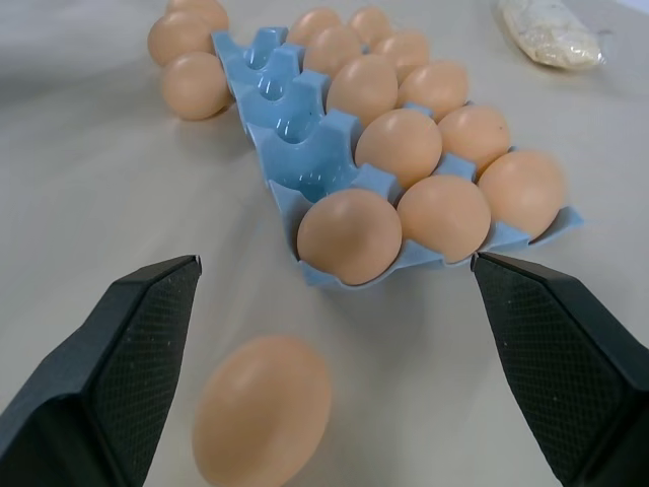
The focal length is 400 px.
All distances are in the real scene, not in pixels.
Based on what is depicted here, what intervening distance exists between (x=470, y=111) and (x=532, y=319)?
174 millimetres

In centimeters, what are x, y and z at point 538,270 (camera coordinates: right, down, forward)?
(4.6, 0.6, 8.3)

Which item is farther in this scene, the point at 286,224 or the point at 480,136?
the point at 480,136

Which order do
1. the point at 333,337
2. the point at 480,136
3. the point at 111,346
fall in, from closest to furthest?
the point at 111,346 → the point at 333,337 → the point at 480,136

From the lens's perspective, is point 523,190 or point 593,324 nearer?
point 593,324

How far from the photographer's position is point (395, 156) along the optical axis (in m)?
0.196

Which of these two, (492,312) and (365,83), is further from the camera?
(365,83)

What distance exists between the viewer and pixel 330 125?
213 mm

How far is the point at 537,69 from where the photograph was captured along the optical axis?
390 millimetres

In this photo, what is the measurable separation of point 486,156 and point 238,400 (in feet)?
0.569

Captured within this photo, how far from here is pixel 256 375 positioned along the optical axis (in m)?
0.113

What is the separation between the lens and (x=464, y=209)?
0.573 ft

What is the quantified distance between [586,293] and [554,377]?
0.054 feet

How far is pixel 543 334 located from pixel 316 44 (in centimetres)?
24.5

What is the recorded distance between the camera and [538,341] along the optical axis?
0.245 feet

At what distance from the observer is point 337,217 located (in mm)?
161

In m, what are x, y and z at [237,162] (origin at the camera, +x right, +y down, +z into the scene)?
(-0.049, -0.048, 0.246)

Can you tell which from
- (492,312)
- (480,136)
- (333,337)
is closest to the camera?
(492,312)

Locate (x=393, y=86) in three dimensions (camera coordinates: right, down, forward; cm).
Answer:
(4.4, -9.0, 23.2)

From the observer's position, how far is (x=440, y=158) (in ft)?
0.671

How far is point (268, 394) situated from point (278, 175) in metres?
0.124

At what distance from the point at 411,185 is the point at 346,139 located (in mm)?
42

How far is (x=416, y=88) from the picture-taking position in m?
0.246
